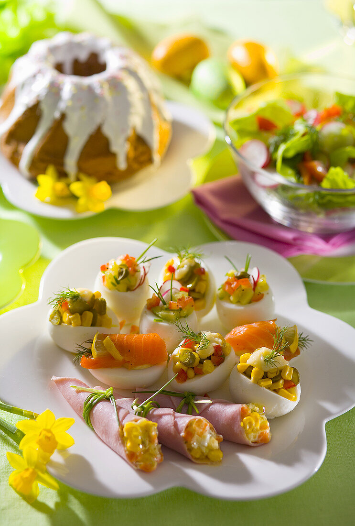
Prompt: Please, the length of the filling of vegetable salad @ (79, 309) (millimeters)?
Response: The estimate for the length of the filling of vegetable salad @ (79, 309) is 46mm.

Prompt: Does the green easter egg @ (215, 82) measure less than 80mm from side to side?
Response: yep

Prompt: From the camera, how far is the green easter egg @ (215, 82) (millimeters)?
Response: From the viewpoint of this photo, the green easter egg @ (215, 82) is 895mm away.

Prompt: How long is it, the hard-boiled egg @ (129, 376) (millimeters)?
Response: At full length, the hard-boiled egg @ (129, 376) measures close to 50mm.

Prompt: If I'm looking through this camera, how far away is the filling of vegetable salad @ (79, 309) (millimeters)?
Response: From where the picture was taken, the filling of vegetable salad @ (79, 309) is about 607mm away.

